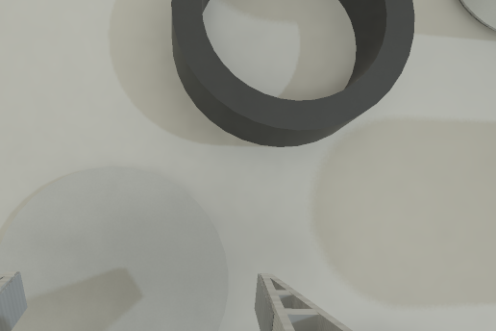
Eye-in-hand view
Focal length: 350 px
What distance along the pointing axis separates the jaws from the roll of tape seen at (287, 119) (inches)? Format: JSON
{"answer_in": 1.8}
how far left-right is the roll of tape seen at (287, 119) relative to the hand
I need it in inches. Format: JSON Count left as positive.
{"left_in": -2.1}
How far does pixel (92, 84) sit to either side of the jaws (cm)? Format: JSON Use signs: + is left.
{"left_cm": 2.8}
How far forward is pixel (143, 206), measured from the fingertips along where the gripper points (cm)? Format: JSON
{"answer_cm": 4.7}
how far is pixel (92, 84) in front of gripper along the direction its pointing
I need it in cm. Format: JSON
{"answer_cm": 7.5}
